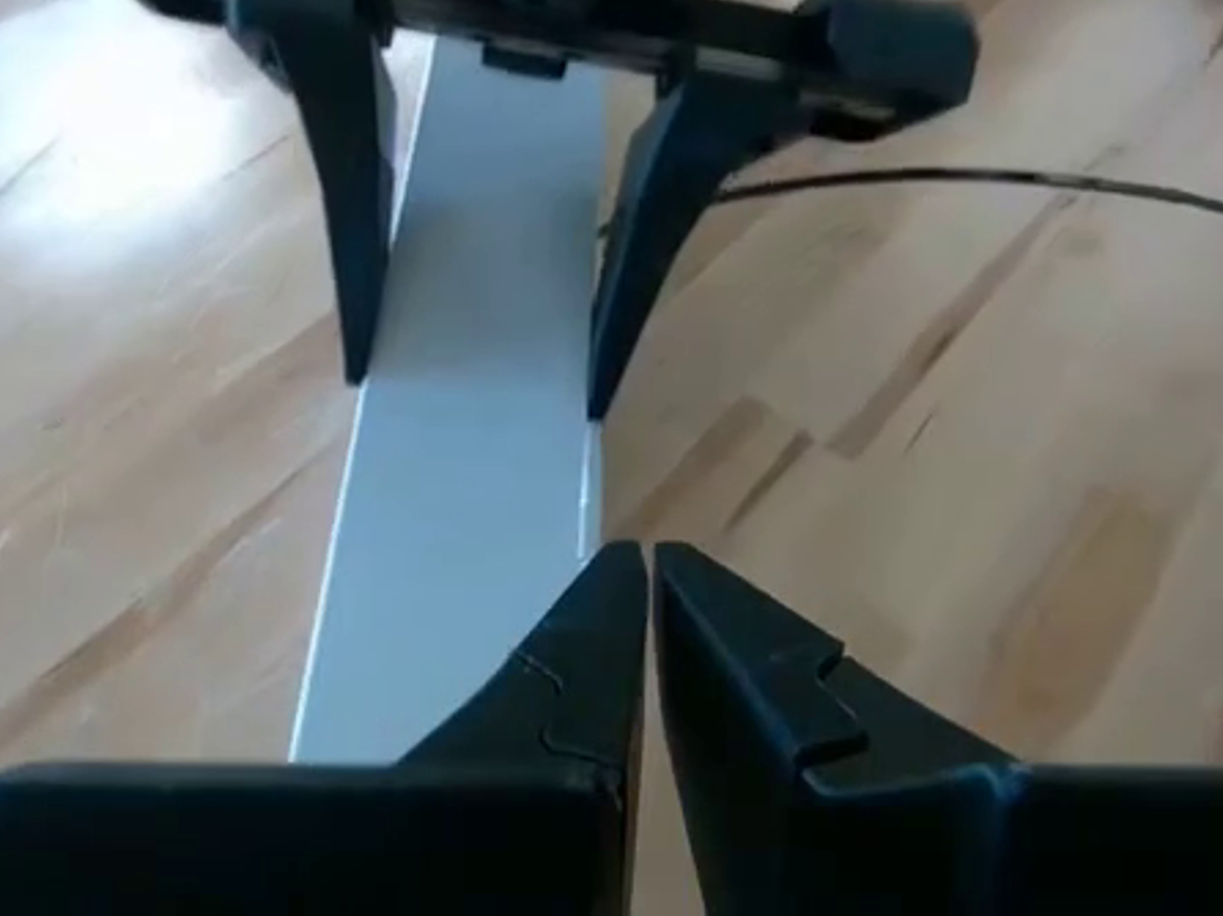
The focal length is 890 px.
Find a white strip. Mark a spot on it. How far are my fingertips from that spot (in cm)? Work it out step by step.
Where the fingertips would meet: pixel (640, 585), depth ≈ 11.0 cm
White strip: pixel (470, 505), depth ≈ 18.1 cm
Ahead = object depth − fingertip depth = 18.1 − 11.0 = 7.1 cm
Right of the fingertips ≈ -2.8 cm
Down from the fingertips ≈ -0.4 cm
Distance = √(ahead² + right² + down²) = √(7.1² + (-2.8)² + (-0.4)²) = 7.6 cm
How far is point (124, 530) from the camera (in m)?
0.266
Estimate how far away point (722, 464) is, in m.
0.287
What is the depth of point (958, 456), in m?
0.291
